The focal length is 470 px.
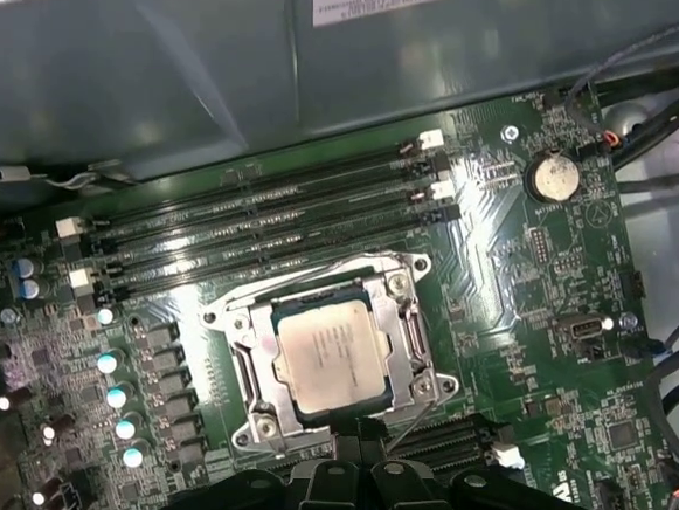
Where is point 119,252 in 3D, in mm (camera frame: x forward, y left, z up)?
(193, 93, 1)

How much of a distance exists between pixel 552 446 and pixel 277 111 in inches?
7.49

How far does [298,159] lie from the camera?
200 millimetres

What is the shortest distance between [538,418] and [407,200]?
117 mm

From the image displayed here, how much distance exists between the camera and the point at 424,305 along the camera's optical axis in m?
0.207

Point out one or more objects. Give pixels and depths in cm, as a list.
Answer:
- socket [263, 398]: 19.8 cm
- board [565, 267]: 21.2 cm

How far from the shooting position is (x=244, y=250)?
0.653 ft

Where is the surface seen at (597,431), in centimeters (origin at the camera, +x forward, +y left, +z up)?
(21.5, -12.0, -8.2)

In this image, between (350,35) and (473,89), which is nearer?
(350,35)

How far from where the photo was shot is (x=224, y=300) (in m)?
0.200

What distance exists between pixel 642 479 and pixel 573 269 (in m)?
0.105

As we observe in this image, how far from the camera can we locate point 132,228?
194 millimetres

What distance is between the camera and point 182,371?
19.8cm

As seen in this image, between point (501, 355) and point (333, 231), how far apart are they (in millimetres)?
95

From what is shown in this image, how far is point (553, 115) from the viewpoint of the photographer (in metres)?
0.209

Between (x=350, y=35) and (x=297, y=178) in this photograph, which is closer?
(x=350, y=35)

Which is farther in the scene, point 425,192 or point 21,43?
point 425,192

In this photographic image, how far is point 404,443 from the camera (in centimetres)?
20.4
